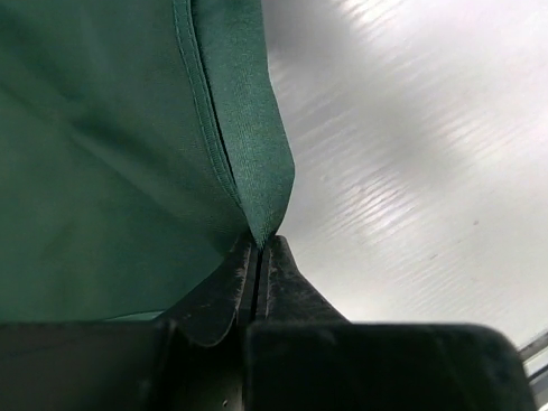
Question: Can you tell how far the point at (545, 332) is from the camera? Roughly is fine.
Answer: ~10 inches

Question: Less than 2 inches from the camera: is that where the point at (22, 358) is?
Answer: Yes

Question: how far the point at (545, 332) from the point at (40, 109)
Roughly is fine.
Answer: ~11 inches

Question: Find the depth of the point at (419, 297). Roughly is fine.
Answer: ~9 inches

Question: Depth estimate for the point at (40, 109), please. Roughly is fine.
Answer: ~8 inches

